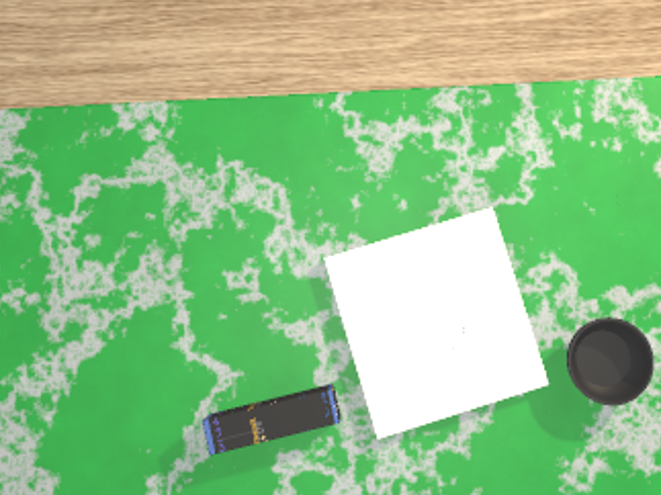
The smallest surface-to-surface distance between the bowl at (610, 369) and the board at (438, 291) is 2 centimetres.
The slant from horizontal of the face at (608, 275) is 0 degrees.
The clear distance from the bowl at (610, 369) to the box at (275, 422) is 22 centimetres.
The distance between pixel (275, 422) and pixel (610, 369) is 33 centimetres.
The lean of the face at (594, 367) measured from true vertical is 90 degrees.
